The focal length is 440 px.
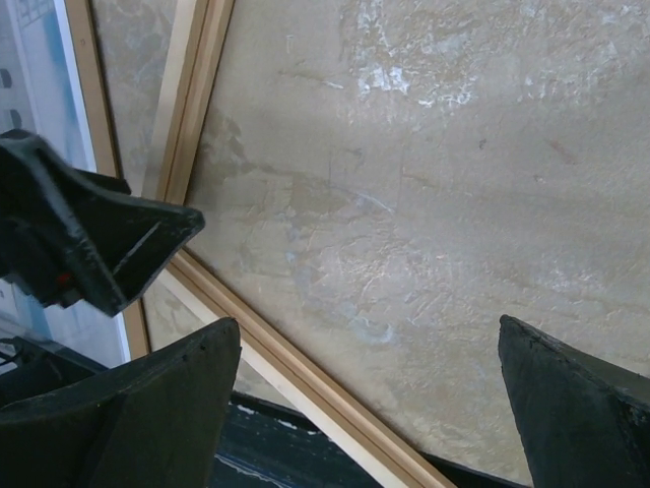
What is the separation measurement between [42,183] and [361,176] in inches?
5.89

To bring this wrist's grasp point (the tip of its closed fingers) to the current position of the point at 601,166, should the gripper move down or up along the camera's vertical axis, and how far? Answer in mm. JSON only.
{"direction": "up", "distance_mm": 62}

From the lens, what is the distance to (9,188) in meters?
0.214

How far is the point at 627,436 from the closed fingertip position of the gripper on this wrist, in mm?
88

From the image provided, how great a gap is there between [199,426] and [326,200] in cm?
17.1

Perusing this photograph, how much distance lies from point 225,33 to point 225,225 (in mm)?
124

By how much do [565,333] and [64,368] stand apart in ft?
1.742

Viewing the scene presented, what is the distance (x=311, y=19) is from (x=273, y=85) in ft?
0.144

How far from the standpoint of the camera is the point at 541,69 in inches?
7.14

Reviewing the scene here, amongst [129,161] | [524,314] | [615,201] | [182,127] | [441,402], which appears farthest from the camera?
[129,161]

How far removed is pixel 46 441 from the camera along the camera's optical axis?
6.4cm

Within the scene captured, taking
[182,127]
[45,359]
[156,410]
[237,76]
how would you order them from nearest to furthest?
[156,410] < [237,76] < [182,127] < [45,359]

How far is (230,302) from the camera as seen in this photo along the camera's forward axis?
13.28 inches

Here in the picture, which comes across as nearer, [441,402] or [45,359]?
[441,402]

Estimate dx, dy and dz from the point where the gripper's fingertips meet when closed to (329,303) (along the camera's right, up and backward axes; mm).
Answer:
(-11, -10, -140)

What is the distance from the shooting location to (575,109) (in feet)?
0.583

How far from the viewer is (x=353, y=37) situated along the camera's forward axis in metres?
0.229

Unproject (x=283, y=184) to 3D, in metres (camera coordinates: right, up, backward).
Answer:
(-0.025, 0.037, -0.282)

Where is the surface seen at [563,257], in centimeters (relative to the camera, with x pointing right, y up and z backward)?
(11.2, -0.6, -19.6)

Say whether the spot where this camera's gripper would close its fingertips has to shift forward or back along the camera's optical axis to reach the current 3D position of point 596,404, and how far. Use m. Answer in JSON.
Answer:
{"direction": "back", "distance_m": 0.070}

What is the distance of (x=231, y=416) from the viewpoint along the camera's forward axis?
392mm

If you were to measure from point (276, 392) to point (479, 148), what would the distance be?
0.776 feet

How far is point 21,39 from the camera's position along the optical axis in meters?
0.397

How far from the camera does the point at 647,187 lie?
0.556 feet

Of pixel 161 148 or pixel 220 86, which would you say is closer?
pixel 220 86

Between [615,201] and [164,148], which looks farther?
[164,148]

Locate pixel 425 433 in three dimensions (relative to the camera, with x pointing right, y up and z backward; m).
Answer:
(0.063, -0.120, -0.271)
